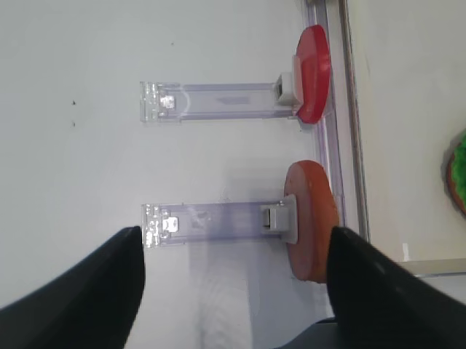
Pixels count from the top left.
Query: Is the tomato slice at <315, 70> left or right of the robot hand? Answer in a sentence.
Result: Relative to the end effector, the tomato slice at <315, 70> falls on the right.
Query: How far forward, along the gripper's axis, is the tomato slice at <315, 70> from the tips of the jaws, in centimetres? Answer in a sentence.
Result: For the fingertips to be even with the tomato slice at <315, 70>, the arm must advance 18.4 cm.
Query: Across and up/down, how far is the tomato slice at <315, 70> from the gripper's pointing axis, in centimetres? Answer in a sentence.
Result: Aligning the claw with the tomato slice at <315, 70> in the gripper's own frame takes 6.5 cm to the right and 3.2 cm up.
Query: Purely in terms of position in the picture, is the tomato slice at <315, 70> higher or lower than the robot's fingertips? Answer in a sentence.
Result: In the picture, the tomato slice at <315, 70> appears higher than the robot's fingertips.
